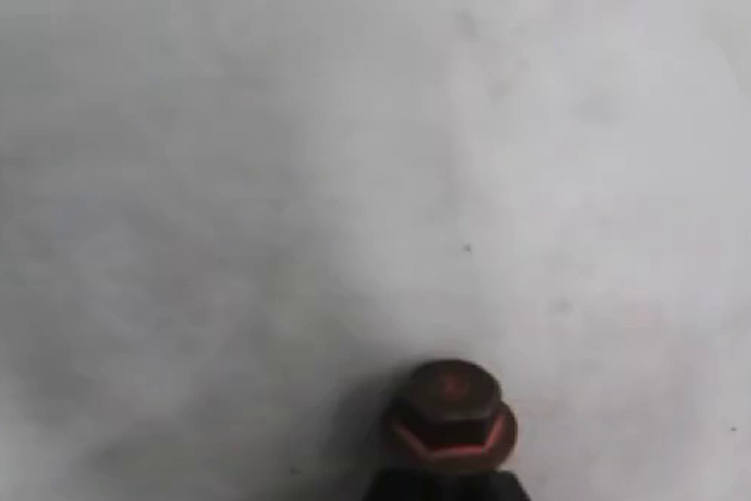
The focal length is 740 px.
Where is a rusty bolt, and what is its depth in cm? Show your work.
Position in the image: (452, 425)
Edges: (400, 391), (512, 447)
Span in pixels = √((512 − 400)² + (447 − 391)²) = 125 px
Real span ≈ 1.8 cm
Distance = focal length × real span ÷ span in pixels = 740 × 1.8 ÷ 125 = 10.7 cm
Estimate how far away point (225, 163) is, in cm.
8.7
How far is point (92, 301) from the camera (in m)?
0.09
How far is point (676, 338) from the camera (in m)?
0.14
